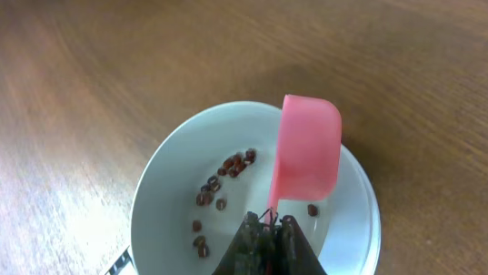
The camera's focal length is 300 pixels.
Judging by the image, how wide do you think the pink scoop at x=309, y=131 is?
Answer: about 0.024 m
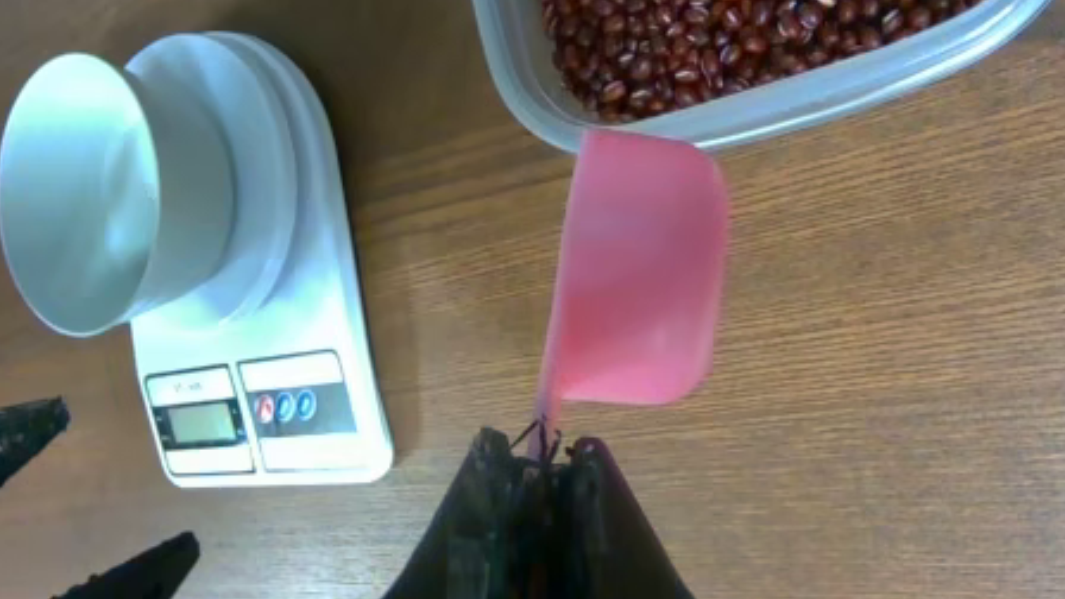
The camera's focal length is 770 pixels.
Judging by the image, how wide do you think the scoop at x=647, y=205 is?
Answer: about 0.023 m
